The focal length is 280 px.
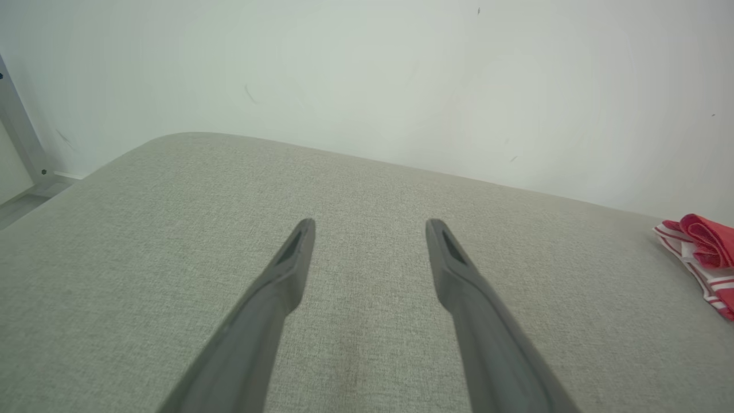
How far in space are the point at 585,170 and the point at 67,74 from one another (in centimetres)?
110.4

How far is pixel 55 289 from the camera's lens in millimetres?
182

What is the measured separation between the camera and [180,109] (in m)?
0.561

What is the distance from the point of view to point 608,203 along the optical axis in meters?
0.651

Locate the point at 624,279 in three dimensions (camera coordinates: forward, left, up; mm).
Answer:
(285, -276, -86)

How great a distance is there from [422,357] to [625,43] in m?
0.644

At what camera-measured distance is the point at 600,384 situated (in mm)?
190

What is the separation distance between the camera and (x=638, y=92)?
1.693 ft

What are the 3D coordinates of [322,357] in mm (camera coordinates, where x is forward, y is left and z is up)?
(174, 27, -100)

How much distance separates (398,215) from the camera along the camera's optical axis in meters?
0.300

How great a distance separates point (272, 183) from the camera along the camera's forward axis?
1.032ft

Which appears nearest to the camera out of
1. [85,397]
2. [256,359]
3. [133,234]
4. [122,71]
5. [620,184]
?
[256,359]

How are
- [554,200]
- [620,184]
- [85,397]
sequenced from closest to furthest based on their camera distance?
1. [85,397]
2. [554,200]
3. [620,184]

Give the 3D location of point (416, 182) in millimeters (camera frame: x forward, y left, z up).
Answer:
(378, -69, 22)

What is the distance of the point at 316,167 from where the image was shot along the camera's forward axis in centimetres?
36.6

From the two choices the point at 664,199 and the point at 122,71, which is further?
the point at 664,199

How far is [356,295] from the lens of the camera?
0.212 m

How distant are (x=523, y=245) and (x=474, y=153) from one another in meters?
0.337

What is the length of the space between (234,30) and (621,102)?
29.28 inches

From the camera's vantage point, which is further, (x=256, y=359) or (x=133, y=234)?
(x=133, y=234)

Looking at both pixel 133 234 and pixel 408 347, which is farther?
pixel 133 234

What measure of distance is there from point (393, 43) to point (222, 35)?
0.306 meters

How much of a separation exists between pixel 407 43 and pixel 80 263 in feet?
1.704
